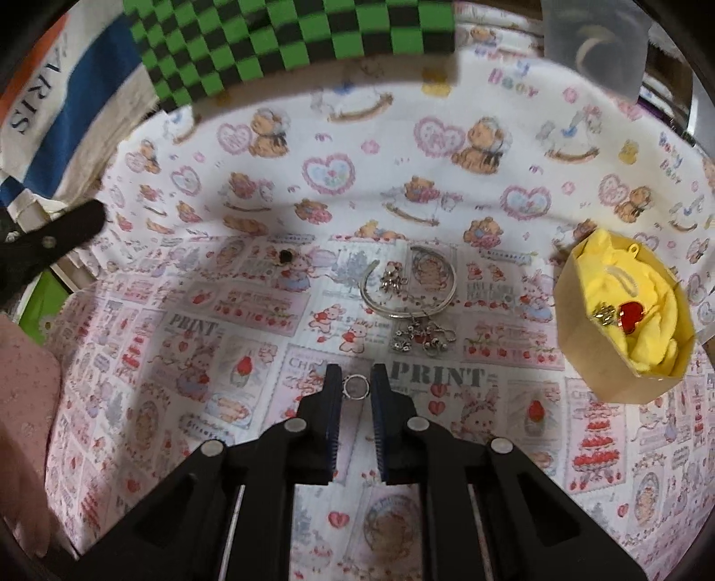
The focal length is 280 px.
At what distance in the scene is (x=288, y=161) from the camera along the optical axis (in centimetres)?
16.3

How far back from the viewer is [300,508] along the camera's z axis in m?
0.11

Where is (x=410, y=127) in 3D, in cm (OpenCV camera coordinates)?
(3.1, -9.7, 12.8)

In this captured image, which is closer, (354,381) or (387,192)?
(354,381)

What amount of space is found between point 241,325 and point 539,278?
0.22 m

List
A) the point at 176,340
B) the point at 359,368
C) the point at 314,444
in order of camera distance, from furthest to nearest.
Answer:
the point at 176,340 > the point at 359,368 > the point at 314,444

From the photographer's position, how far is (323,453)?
0.07m

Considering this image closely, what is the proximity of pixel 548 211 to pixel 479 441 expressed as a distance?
15.2 cm

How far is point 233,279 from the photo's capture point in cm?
20.5

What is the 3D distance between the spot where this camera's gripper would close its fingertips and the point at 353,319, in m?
0.05

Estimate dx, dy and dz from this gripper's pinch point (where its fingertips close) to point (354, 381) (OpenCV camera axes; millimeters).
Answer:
(-2, 8, 19)

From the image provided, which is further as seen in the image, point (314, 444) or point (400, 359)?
point (400, 359)

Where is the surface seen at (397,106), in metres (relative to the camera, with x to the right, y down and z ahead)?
(0.022, -0.105, 0.119)

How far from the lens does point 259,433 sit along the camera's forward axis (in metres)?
0.14

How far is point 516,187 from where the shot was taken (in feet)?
0.46

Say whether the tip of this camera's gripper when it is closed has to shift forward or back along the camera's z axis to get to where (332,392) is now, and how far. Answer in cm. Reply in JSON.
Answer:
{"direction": "back", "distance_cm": 3.3}

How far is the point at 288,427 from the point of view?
7.5 centimetres

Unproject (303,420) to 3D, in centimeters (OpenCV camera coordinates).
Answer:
(-1.6, 3.7, 7.9)

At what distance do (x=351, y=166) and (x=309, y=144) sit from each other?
0.03 metres

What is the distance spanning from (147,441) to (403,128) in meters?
0.26

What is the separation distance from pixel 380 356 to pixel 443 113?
0.14 m

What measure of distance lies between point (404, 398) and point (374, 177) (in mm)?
134

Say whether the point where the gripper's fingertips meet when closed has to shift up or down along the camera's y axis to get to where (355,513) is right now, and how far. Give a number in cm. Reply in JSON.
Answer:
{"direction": "down", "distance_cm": 6.8}

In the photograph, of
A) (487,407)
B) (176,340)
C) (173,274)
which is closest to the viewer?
(487,407)

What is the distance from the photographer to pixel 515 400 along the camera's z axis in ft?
0.41

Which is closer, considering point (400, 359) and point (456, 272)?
point (400, 359)

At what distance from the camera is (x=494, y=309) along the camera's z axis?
0.16 meters
